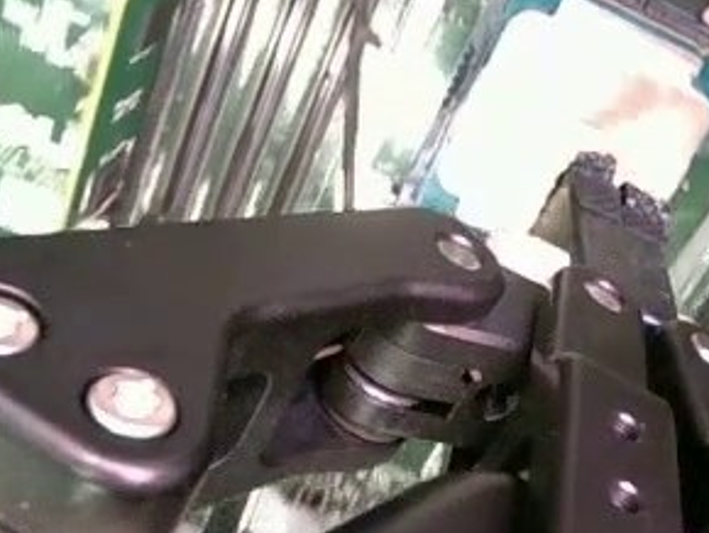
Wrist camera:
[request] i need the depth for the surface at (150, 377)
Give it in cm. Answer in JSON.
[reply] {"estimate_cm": 7.6}
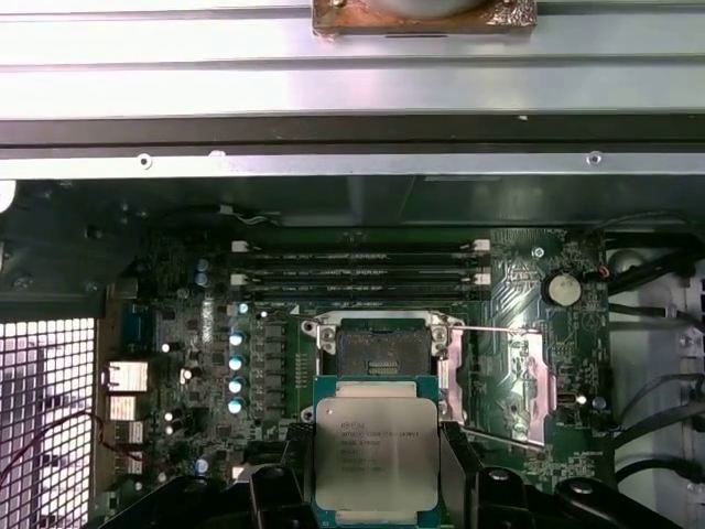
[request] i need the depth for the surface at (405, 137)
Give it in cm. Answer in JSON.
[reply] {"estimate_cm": 13.2}
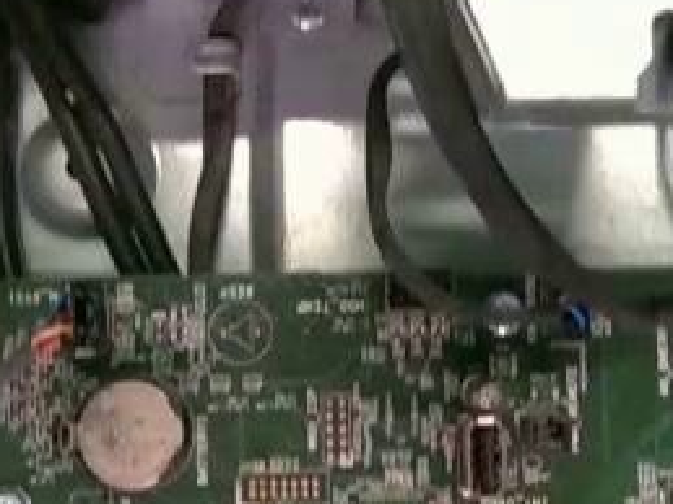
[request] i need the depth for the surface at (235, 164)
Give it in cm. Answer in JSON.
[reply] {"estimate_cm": 21.8}
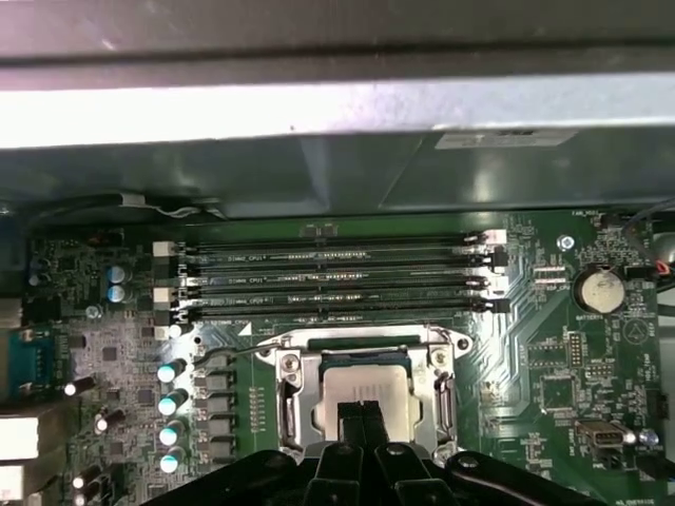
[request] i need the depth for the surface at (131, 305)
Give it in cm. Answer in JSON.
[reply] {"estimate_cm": 20.0}
